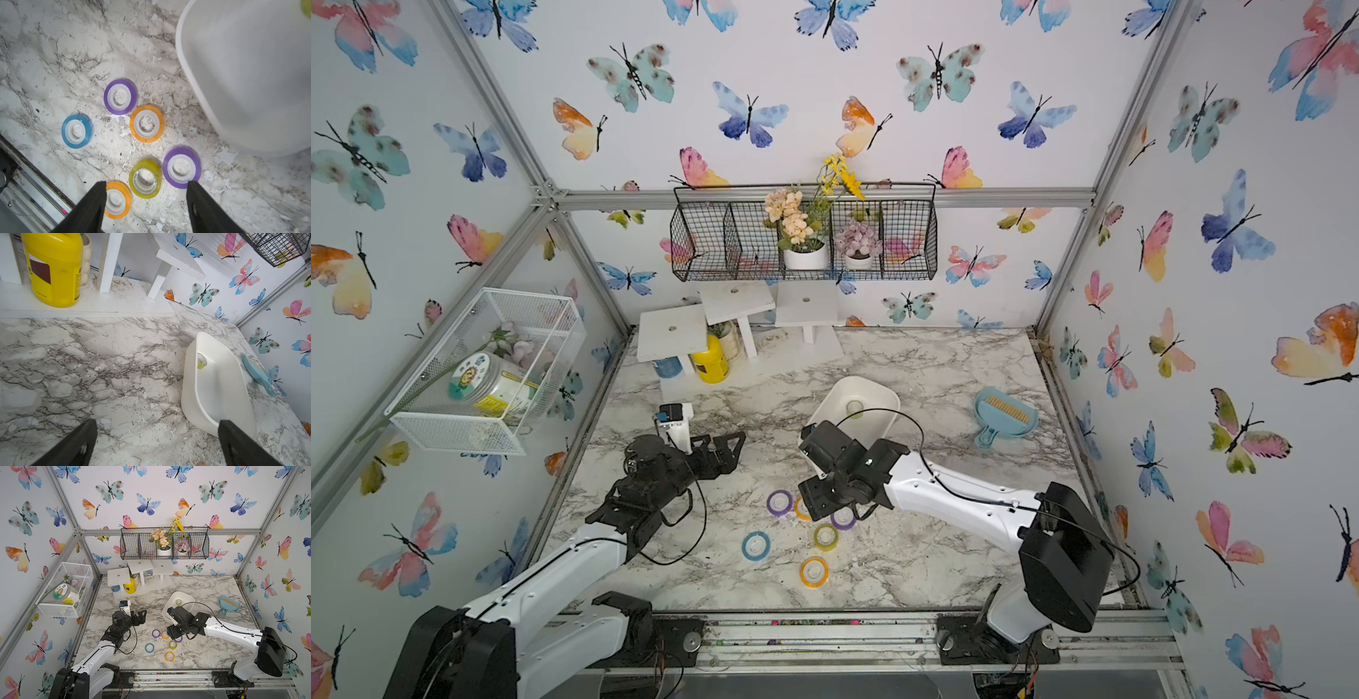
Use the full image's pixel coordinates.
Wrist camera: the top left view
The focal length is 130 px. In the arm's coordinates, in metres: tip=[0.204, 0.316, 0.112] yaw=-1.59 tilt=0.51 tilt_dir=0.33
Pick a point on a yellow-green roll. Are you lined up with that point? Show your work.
Yellow-green roll: at (145, 179)
Going straight down, the gripper lands at: (156, 151)
Gap right in the image ≈ -0.019 m
Gap up in the image ≈ -0.043 m
Image right, in the arm's axes = (cos(yaw), sin(yaw)) = (cos(-1.59), sin(-1.59)) = (-0.019, -1.000)
Image up, in the arm's axes = (-sin(yaw), cos(yaw)) = (1.000, -0.019)
Move = gap right × image right + gap up × image up = -0.019 × (-0.019, -1.000) + (-0.043) × (1.000, -0.019) = (-0.043, 0.020) m
Goal = tip + move = (0.204, 0.316) + (-0.043, 0.020) = (0.161, 0.336) m
Distance to move = √((-0.043)² + 0.020²) = 0.047 m
Lined up (within 0.02 m)? 0.047 ≥ 0.02, so no
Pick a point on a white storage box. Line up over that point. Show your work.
White storage box: at (183, 60)
Going straight down, the gripper lands at: (156, 151)
Gap right in the image ≈ 0.032 m
Gap up in the image ≈ 0.102 m
Image right, in the arm's axes = (cos(yaw), sin(yaw)) = (cos(-1.59), sin(-1.59)) = (-0.019, -1.000)
Image up, in the arm's axes = (-sin(yaw), cos(yaw)) = (1.000, -0.019)
Move = gap right × image right + gap up × image up = 0.032 × (-0.019, -1.000) + 0.102 × (1.000, -0.019) = (0.101, -0.034) m
Goal = tip + move = (0.204, 0.316) + (0.101, -0.034) = (0.305, 0.282) m
Distance to move = √(0.101² + (-0.034)²) = 0.107 m
Lined up already (within 0.02 m)? 0.107 ≥ 0.02, so no
